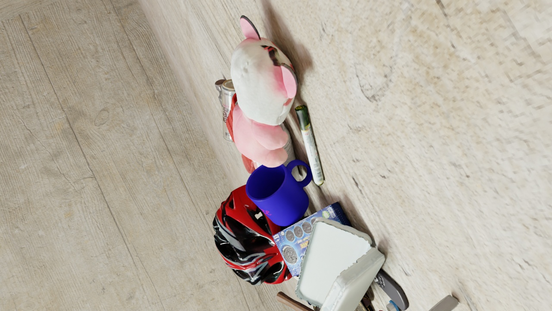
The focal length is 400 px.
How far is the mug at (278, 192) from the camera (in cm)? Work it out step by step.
Edge pixels: (281, 165), (281, 226)
Real size across the line of sight ~ 10.6 cm
Size in pixels = 226 - 165 = 61 px
Depth = focal length * real size / size in pixels = 400 * 10.6 / 61 = 69.5 cm
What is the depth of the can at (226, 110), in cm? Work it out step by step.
Edge pixels: (228, 79), (225, 139)
Real size across the line of sight ~ 13.4 cm
Size in pixels = sqrt((228 - 225)**2 + (139 - 79)**2) = 60 px
Depth = focal length * real size / size in pixels = 400 * 13.4 / 60 = 89.3 cm
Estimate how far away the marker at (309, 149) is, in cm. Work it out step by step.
Edge pixels: (300, 105), (321, 185)
Real size across the line of sight ~ 12.6 cm
Size in pixels = sqrt((321 - 300)**2 + (185 - 105)**2) = 83 px
Depth = focal length * real size / size in pixels = 400 * 12.6 / 83 = 60.7 cm
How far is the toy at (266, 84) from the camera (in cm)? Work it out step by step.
Edge pixels: (257, 30), (249, 172)
Real size across the line of sight ~ 20.5 cm
Size in pixels = sqrt((257 - 249)**2 + (172 - 30)**2) = 142 px
Depth = focal length * real size / size in pixels = 400 * 20.5 / 142 = 57.7 cm
